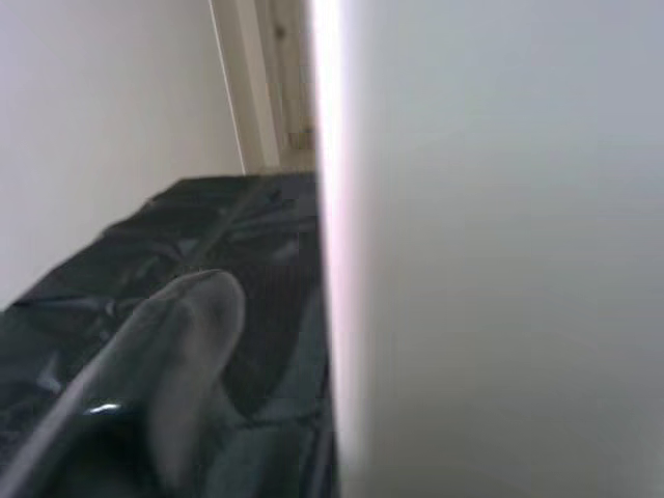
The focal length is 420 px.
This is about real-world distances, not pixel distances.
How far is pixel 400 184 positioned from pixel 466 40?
0.82 inches

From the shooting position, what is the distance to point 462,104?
0.056 meters

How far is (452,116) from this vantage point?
5.7cm

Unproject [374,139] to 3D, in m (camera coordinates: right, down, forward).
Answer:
(0.005, -0.016, 0.062)

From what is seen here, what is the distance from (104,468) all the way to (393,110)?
64 millimetres

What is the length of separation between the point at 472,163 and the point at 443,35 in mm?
17

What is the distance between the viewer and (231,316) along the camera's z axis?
0.085m

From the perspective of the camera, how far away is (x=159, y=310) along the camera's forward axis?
71mm

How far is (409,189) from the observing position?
0.206 ft

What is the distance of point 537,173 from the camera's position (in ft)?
0.186

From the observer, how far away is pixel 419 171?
61mm

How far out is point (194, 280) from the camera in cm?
8.5

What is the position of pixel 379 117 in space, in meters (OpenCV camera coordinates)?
(0.006, -0.019, 0.061)

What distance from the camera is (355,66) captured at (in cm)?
6.0

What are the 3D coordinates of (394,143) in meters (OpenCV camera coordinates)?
(0.008, -0.015, 0.061)

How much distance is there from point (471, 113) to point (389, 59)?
0.014 meters
